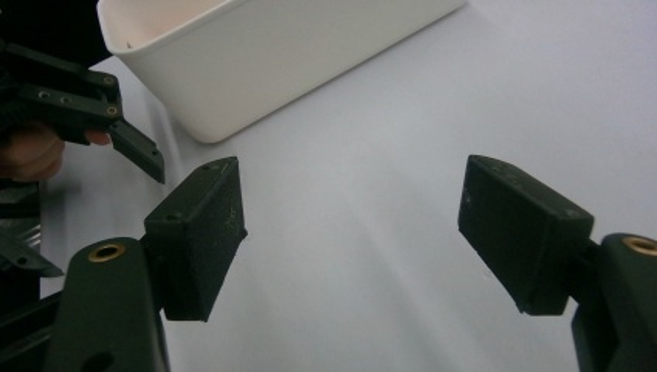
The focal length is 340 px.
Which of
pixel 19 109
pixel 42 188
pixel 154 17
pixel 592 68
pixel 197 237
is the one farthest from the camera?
pixel 42 188

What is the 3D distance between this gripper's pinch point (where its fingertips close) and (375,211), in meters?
0.097

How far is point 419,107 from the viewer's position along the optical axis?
0.805 feet

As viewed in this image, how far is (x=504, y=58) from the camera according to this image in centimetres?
25.3

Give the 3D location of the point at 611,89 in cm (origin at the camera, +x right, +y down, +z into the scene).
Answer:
(18.4, -6.3, 21.7)

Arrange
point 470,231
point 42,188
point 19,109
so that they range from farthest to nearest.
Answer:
point 42,188 → point 19,109 → point 470,231

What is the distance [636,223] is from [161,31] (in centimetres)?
34.0

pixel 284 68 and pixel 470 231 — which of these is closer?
pixel 470 231

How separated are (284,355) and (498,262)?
0.128 metres

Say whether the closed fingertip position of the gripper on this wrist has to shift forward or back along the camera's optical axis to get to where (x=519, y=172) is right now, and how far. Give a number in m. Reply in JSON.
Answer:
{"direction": "back", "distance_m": 0.023}

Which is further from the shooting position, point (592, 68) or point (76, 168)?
point (76, 168)

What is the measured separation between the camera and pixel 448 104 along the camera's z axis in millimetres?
240

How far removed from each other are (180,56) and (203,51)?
1.4cm

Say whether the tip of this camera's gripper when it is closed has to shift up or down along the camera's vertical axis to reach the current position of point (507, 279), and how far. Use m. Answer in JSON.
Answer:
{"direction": "down", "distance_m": 0.017}

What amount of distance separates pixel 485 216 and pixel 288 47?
7.43 inches

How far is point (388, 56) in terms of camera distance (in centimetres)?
28.3

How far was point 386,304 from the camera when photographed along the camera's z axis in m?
0.176

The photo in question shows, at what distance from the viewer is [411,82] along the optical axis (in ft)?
0.856

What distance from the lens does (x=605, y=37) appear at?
0.243 meters

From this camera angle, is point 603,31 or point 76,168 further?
point 76,168

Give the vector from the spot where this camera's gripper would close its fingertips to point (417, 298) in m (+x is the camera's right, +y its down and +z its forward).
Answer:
(0.038, 0.052, 0.062)

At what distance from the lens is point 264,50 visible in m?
0.225

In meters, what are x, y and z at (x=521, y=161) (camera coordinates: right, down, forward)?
(0.118, -0.014, 0.204)

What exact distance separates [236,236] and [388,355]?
10.9 cm

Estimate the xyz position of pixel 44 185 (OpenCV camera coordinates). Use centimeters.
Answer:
(-24.3, 0.0, 28.7)

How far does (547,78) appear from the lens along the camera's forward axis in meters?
0.234
